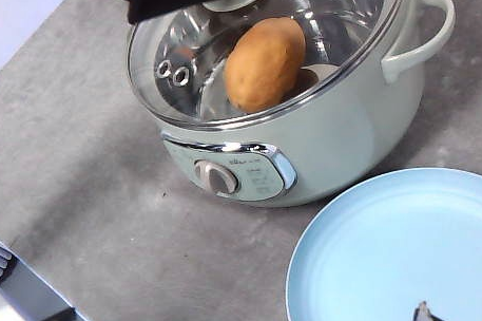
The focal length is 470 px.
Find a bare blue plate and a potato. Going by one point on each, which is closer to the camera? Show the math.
Bare blue plate: at (431, 293), depth: about 36.6 cm
Potato: at (265, 62), depth: about 41.7 cm
Compare the depths: 36.6 < 41.7
Closer to the camera: bare blue plate
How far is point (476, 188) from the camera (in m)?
0.38
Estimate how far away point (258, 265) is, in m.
0.44
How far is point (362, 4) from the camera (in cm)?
42.3
